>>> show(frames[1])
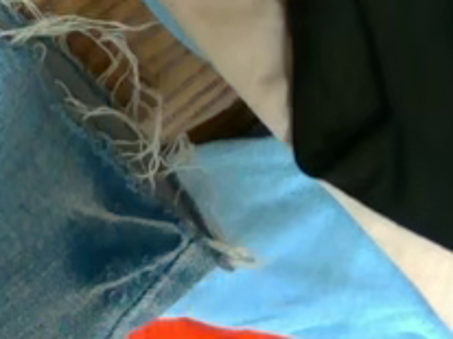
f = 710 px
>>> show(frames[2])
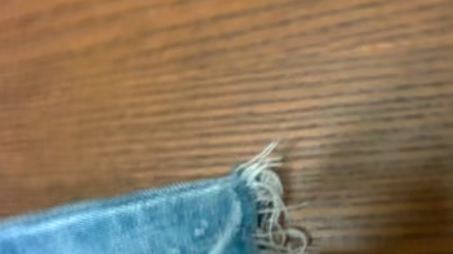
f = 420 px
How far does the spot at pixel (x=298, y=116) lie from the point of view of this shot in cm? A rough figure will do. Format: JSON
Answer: {"value_cm": 12}
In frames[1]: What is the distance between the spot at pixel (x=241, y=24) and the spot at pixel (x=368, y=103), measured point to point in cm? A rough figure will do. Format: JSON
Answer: {"value_cm": 4}
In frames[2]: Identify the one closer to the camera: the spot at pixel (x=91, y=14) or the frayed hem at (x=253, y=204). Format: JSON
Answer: {"value": "frayed hem at (x=253, y=204)"}
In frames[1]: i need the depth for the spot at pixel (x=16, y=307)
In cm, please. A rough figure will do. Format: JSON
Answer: {"value_cm": 22}
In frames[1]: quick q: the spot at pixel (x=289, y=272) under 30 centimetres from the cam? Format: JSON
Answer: {"value": true}
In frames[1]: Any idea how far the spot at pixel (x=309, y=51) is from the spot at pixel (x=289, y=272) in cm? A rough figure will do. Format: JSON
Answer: {"value_cm": 8}
